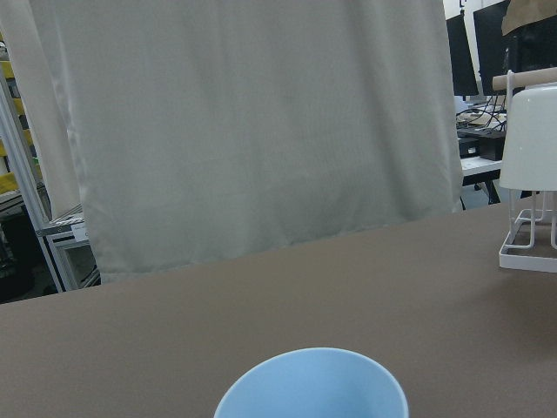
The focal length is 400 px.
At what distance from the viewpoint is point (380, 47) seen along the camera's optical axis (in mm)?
1034

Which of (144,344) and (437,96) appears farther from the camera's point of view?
(437,96)

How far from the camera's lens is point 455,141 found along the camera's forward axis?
3.689ft

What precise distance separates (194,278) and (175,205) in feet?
2.052

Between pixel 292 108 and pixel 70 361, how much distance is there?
0.851m

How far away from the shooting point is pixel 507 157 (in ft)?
1.175

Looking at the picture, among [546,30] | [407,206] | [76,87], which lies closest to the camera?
[76,87]

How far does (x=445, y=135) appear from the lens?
3.615ft

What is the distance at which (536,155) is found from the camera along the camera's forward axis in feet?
1.093

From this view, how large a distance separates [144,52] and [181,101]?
14.7cm

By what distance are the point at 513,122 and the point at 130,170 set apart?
0.951 m

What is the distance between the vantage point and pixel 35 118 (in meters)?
1.214

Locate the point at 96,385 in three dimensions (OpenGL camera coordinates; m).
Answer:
(-0.154, -0.147, -0.340)

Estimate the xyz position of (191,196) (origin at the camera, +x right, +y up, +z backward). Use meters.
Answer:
(-0.240, 0.041, -1.108)

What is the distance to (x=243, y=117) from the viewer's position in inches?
42.44

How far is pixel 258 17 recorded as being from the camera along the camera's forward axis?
3.359 ft

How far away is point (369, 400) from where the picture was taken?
177mm

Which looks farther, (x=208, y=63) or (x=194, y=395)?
(x=208, y=63)

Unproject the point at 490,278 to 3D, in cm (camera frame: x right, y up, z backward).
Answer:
(19.8, -6.3, -37.9)

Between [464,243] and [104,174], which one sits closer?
[464,243]

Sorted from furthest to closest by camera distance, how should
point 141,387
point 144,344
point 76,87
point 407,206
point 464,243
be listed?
1. point 407,206
2. point 76,87
3. point 464,243
4. point 144,344
5. point 141,387

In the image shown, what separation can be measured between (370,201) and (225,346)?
85.9cm

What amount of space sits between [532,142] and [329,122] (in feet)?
2.580
